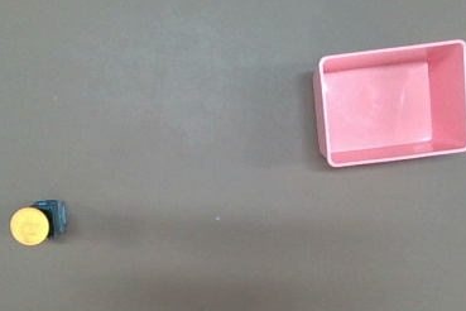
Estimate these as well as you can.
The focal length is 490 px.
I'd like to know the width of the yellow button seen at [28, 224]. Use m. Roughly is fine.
0.04

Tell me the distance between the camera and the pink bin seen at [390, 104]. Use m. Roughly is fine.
0.55

